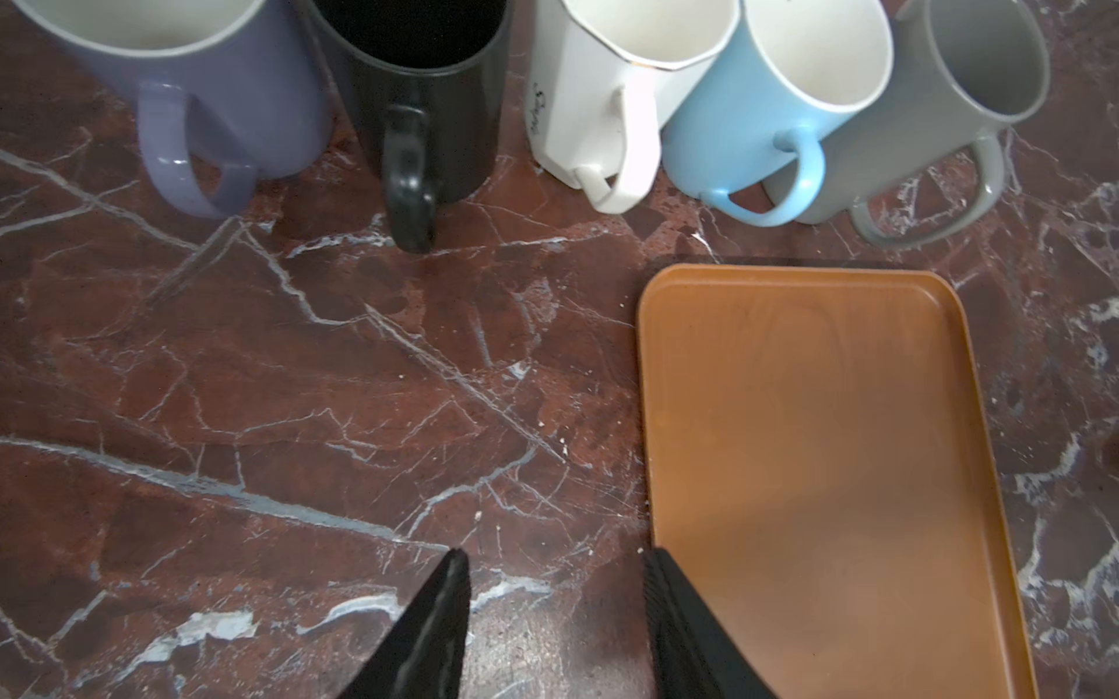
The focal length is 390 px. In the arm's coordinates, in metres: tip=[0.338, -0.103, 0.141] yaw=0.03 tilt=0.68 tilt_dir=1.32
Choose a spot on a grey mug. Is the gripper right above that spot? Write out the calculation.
Grey mug: at (938, 115)
Spot straight below the gripper: (501, 491)
Offset right in the image ≈ 0.200 m
Offset up in the image ≈ 0.174 m
Image right, in the arm's axes = (cos(yaw), sin(yaw)) = (cos(0.03), sin(0.03)) = (1.000, 0.030)
Image up, in the arm's axes = (-sin(yaw), cos(yaw)) = (-0.030, 1.000)
Move = offset right · image right + offset up · image up = 0.200 · (1.000, 0.030) + 0.174 · (-0.030, 1.000) = (0.195, 0.180) m
Target = tip + move = (0.338, -0.103) + (0.195, 0.180) = (0.533, 0.077) m
Length of the move = √(0.195² + 0.180²) = 0.265 m
Lined up (within 0.02 m)? 0.265 ≥ 0.02, so no
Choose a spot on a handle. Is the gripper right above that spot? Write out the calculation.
Handle: at (985, 149)
Spot straight below the gripper: (501, 491)
Offset right in the image ≈ 0.230 m
Offset up in the image ≈ 0.161 m
Image right, in the arm's axes = (cos(yaw), sin(yaw)) = (cos(0.03), sin(0.03)) = (1.000, 0.030)
Image up, in the arm's axes = (-sin(yaw), cos(yaw)) = (-0.030, 1.000)
Move = offset right · image right + offset up · image up = 0.230 · (1.000, 0.030) + 0.161 · (-0.030, 1.000) = (0.225, 0.168) m
Target = tip + move = (0.338, -0.103) + (0.225, 0.168) = (0.563, 0.065) m
Length of the move = √(0.225² + 0.168²) = 0.281 m
Lined up (within 0.02 m)? 0.281 ≥ 0.02, so no
